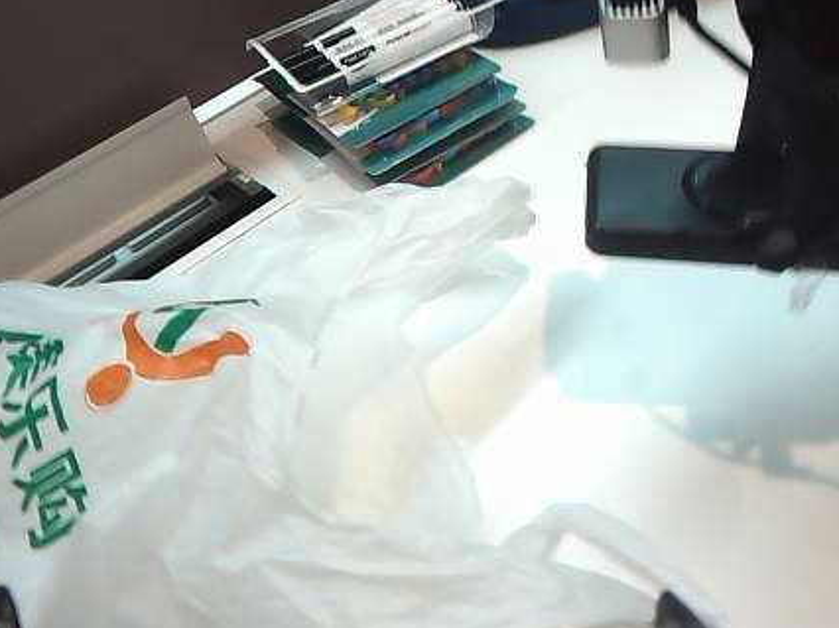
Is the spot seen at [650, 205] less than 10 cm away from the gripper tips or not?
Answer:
No.
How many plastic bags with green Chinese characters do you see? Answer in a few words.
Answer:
Just one
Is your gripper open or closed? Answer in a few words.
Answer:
It is open
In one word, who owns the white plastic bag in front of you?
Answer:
Unknown
